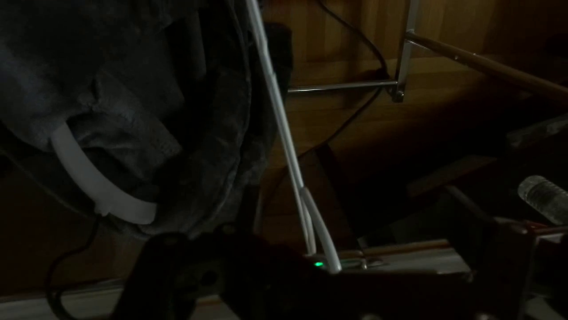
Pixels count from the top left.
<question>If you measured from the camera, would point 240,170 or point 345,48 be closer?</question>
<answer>Point 240,170.</answer>
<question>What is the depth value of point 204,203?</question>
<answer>33.0 cm.</answer>
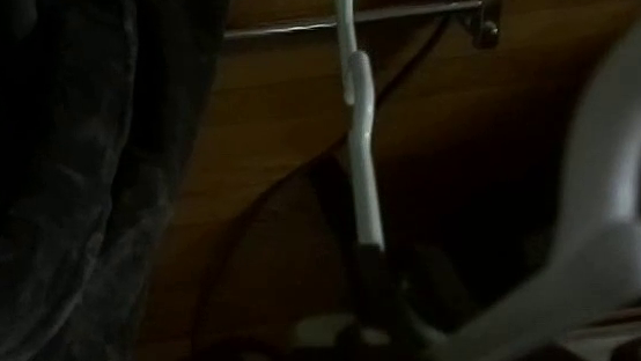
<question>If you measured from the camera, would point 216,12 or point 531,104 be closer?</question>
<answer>Point 216,12.</answer>
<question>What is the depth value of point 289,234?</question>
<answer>130.0 cm.</answer>
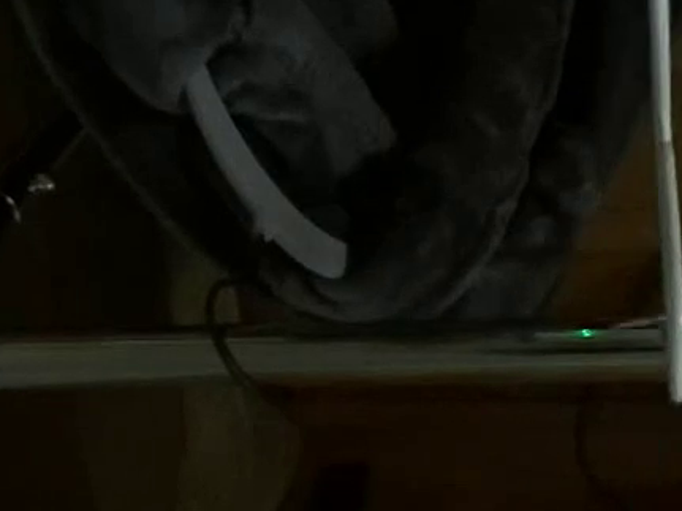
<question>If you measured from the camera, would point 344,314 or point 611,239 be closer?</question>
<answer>Point 344,314.</answer>
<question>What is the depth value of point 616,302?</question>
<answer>134.0 cm.</answer>
